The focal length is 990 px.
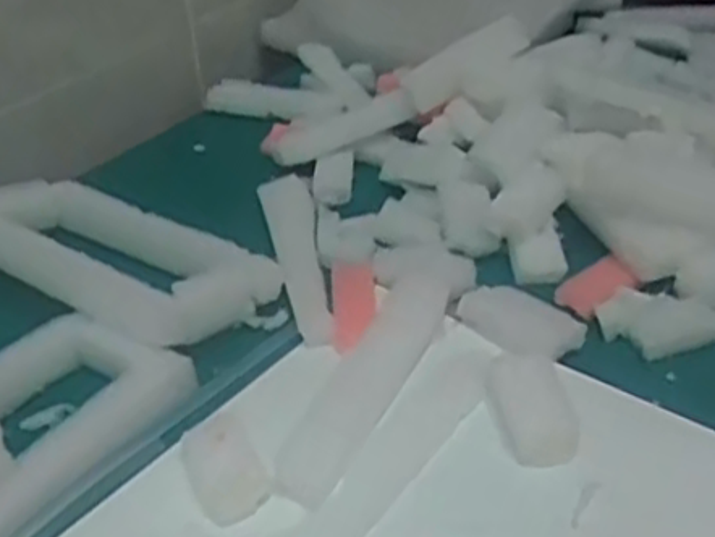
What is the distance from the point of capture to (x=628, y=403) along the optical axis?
501mm

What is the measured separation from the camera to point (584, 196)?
0.633 m

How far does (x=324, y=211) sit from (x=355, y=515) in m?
0.273

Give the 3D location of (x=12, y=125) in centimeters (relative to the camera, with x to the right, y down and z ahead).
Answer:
(-25.6, -10.6, 74.3)

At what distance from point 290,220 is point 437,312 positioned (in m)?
0.144

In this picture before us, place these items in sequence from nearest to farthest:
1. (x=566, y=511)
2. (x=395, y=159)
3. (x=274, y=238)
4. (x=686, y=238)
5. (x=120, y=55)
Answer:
(x=566, y=511) → (x=686, y=238) → (x=274, y=238) → (x=395, y=159) → (x=120, y=55)

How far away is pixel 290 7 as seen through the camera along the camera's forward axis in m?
0.871

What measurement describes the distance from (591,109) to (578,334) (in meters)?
0.189

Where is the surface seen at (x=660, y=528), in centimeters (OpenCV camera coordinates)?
(13.7, 11.7, 44.4)

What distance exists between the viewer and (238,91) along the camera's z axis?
0.813 m

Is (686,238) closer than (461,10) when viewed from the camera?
Yes

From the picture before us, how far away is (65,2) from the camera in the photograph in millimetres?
769

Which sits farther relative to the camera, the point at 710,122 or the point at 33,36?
the point at 33,36

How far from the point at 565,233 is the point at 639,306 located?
86mm

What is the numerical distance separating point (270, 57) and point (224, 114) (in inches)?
5.21

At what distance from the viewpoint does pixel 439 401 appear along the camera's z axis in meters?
0.505

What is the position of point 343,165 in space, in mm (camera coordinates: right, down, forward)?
(-10, -74, 713)

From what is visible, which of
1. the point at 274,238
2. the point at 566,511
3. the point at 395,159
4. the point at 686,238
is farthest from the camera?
the point at 395,159

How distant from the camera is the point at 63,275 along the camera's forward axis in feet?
1.889

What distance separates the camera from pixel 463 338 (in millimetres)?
556

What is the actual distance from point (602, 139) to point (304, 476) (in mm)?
316

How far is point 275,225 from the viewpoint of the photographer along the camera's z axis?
651 mm
